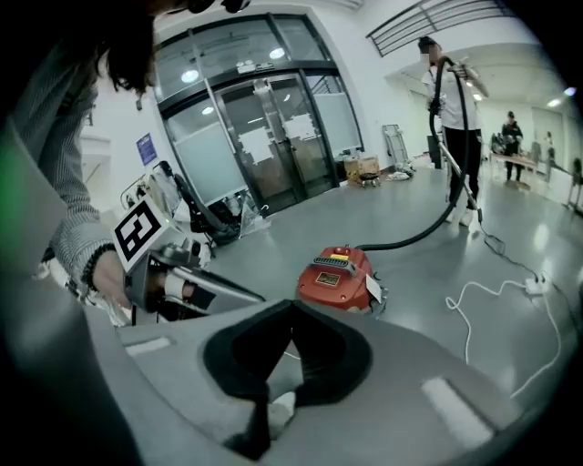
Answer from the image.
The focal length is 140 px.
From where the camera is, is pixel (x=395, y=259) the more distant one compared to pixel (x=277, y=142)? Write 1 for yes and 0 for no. 0
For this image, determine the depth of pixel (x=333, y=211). Its depth is about 1.83 metres.
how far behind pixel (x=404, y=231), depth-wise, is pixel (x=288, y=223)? Roughly 0.94 metres farther from the camera.
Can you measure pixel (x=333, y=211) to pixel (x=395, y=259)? approx 1.12 metres
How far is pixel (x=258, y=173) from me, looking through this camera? It's 2.26 metres away.
